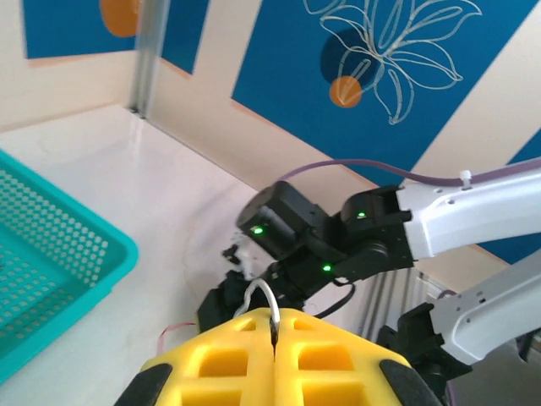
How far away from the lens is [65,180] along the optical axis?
55.8 cm

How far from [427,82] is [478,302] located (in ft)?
1.25

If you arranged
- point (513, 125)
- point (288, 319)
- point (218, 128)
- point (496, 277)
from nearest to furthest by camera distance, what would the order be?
point (288, 319), point (496, 277), point (513, 125), point (218, 128)

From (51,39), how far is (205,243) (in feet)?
1.48

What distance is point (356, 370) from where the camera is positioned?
0.06 metres

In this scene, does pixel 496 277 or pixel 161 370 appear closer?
pixel 161 370

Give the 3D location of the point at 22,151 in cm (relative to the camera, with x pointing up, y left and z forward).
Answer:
(8.8, 43.1, 57.0)

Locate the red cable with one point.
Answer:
(168, 328)

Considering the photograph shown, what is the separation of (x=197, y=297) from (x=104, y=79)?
0.54 meters

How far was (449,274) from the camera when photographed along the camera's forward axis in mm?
705

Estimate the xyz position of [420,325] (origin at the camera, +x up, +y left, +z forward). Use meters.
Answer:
(-0.156, -0.190, 0.420)

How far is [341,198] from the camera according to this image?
2.418 ft

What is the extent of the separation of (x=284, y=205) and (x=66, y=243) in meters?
0.29

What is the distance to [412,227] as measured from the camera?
296 mm

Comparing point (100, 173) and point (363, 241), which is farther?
point (100, 173)

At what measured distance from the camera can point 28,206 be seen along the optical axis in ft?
1.37

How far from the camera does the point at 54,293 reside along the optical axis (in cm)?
40.8

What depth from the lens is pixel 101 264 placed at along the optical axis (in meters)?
0.40
